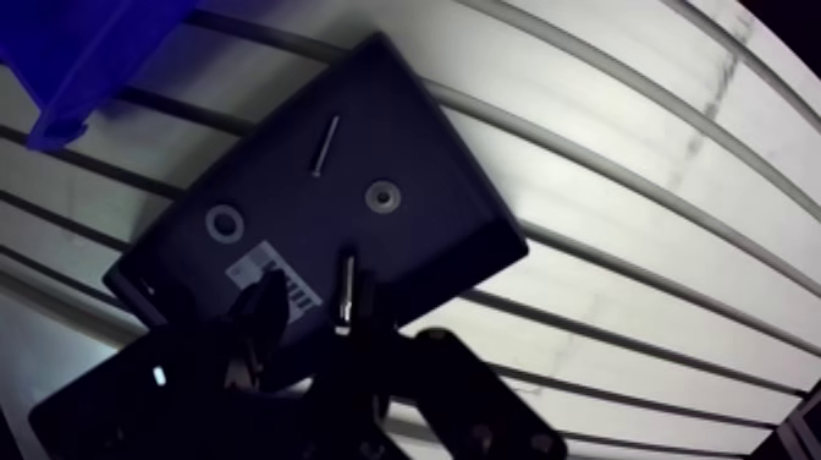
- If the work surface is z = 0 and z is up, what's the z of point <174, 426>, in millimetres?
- 170 mm.
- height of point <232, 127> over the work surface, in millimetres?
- 0 mm.
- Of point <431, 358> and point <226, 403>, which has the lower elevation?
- Point <431, 358>.
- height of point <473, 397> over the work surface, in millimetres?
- 150 mm.
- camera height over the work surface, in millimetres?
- 225 mm.
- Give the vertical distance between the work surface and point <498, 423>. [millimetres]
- 159 mm.
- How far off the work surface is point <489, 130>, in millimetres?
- 0 mm.
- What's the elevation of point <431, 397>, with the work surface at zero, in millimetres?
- 143 mm.
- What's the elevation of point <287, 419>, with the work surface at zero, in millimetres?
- 164 mm.
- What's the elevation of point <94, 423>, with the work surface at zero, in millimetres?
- 166 mm.
